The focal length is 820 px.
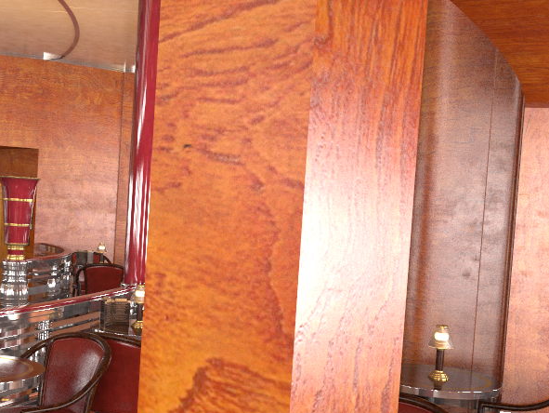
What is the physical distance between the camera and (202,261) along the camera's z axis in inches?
45.1

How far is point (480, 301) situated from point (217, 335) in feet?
12.0

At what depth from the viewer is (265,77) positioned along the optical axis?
1.10m

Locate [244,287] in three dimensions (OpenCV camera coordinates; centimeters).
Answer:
(-4, 11, 110)

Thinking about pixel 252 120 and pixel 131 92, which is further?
pixel 131 92

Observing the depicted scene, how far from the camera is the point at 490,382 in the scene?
12.9ft

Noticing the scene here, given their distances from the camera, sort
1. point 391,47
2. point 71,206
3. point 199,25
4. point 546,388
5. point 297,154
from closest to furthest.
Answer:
point 297,154
point 199,25
point 391,47
point 546,388
point 71,206

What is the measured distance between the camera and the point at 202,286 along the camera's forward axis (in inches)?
45.0

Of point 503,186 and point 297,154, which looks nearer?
point 297,154

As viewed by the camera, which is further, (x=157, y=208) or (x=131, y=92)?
(x=131, y=92)

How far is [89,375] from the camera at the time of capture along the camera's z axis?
12.5 ft

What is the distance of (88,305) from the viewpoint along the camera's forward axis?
4.92 metres

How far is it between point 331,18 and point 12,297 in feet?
22.1

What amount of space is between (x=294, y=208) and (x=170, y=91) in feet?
0.90

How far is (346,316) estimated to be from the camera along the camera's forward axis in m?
1.17

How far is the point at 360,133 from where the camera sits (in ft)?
3.86

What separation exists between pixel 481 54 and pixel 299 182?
3.77 metres

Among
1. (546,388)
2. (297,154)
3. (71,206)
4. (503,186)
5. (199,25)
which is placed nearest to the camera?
(297,154)

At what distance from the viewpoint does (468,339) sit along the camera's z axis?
4.57 metres

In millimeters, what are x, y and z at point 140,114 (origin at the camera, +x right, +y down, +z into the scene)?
(-987, -674, 6063)

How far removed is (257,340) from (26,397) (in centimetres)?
361

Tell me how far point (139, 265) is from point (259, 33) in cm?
510

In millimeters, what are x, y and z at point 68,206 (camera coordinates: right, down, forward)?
(-2655, 4, 10474)
